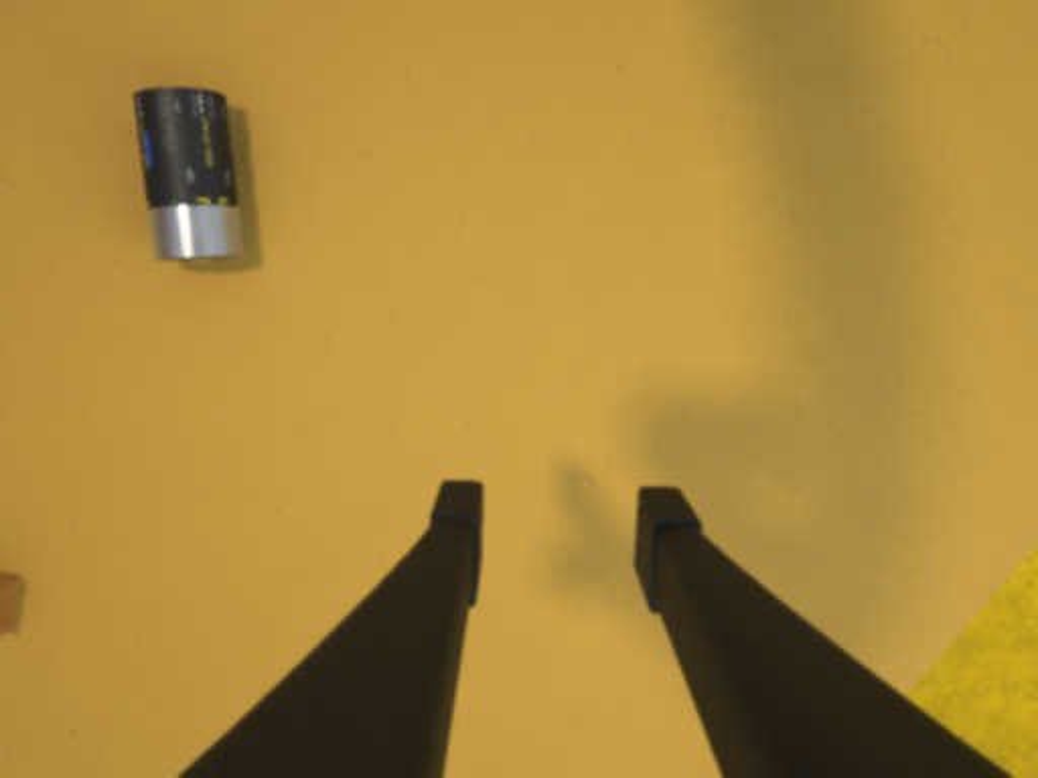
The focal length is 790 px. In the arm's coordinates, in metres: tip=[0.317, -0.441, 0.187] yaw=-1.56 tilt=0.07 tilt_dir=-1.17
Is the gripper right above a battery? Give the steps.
Battery: at (189, 175)
Spot straight below the gripper: (513, 399)
Gap right in the picture ≈ -0.124 m
Gap up in the picture ≈ 0.086 m
Picture right, in the arm's axes = (cos(yaw), sin(yaw)) = (cos(-1.56), sin(-1.56)) = (0.011, -1.000)
Picture up, in the arm's axes = (-sin(yaw), cos(yaw)) = (1.000, 0.011)
Move = gap right * picture right + gap up * picture up = -0.124 * (0.011, -1.000) + 0.086 * (1.000, 0.011) = (0.085, 0.125) m
Target = tip + move = (0.317, -0.441) + (0.085, 0.125) = (0.402, -0.316) m
Length of the move = sqrt(0.085^2 + 0.125^2) = 0.151 m
Lined up (within 0.02 m)? 0.151 >= 0.02, so no
